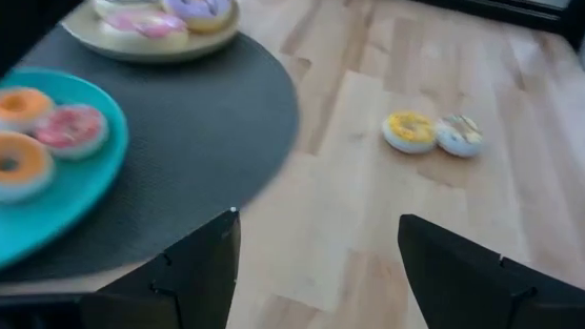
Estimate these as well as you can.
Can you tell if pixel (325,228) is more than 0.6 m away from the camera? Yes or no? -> No.
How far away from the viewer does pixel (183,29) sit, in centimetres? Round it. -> Depth: 36 cm.
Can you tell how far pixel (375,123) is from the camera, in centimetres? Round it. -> Pixel (375,123) sits about 34 cm away.
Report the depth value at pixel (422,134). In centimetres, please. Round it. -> The camera is 31 cm from pixel (422,134).
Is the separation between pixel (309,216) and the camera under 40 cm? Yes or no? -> Yes.
